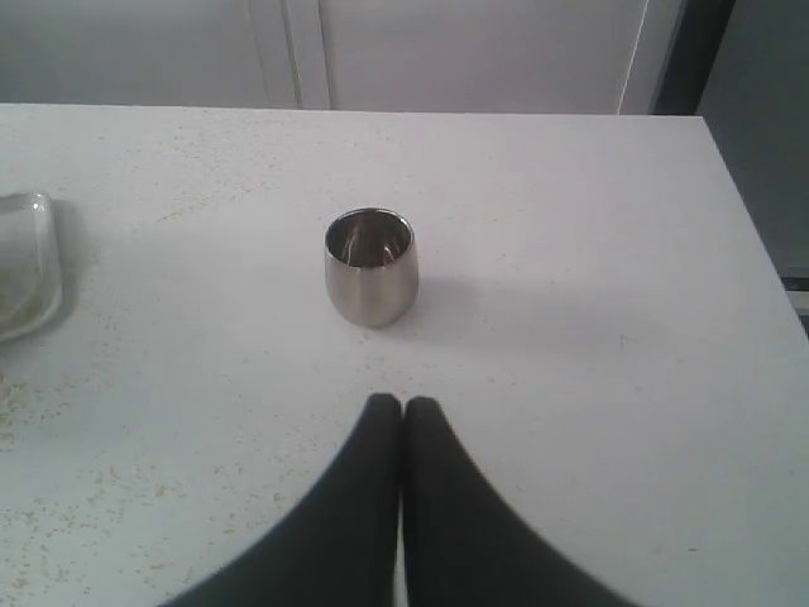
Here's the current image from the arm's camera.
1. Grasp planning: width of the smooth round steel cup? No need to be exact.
About 3 in
